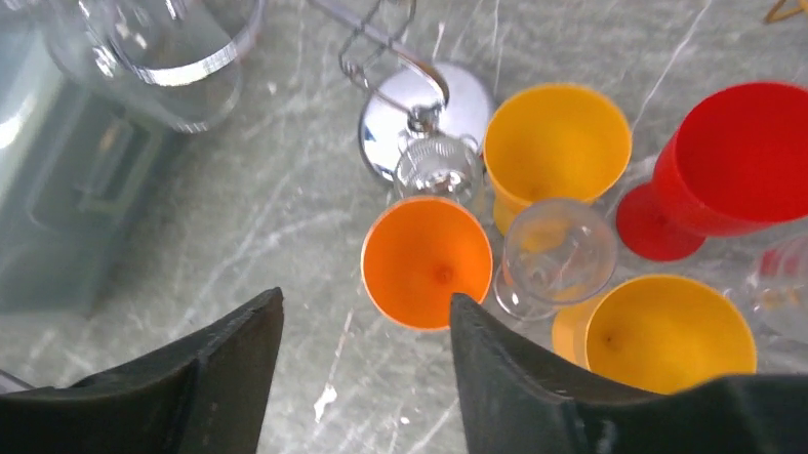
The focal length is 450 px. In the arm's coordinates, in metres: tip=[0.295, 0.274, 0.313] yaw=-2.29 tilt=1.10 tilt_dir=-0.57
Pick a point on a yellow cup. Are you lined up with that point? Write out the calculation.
Yellow cup: at (559, 140)
Where the gripper would land if it went straight down: (465, 325)
Gap right in the picture ≈ 0.086 m
Gap up in the picture ≈ 0.127 m
Picture right, in the arm's axes = (cos(yaw), sin(yaw)) = (cos(-2.29), sin(-2.29)) = (-0.659, -0.752)
Picture up, in the arm's axes = (-sin(yaw), cos(yaw)) = (0.752, -0.659)
Move = gap right × picture right + gap up × picture up = 0.086 × (-0.659, -0.752) + 0.127 × (0.752, -0.659) = (0.039, -0.148) m
New position = tip + move = (0.295, 0.274) + (0.039, -0.148) = (0.334, 0.126) m
Length of the move = √(0.039² + (-0.148)²) = 0.153 m
Lined up (within 0.02 m)? 0.153 ≥ 0.02, so no
